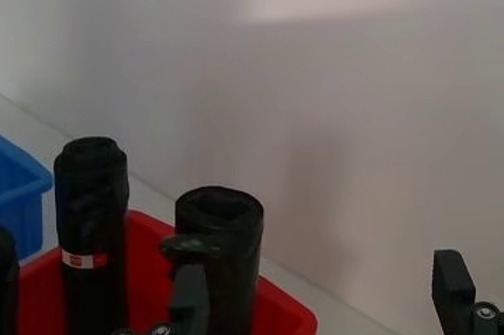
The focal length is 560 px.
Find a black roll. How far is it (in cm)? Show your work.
Location: (92, 165)
Edge pixels: (62, 251), (123, 249)
Apparent span = √((123 - 62)² + (251 - 249)²) = 61 px
Physical span ≈ 3.6 cm
Distance = focal length × physical span / apparent span = 560 × 3.6 / 61 = 33.0 cm
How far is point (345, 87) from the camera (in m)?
0.413
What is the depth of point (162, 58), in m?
0.513
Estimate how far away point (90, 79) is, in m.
0.579
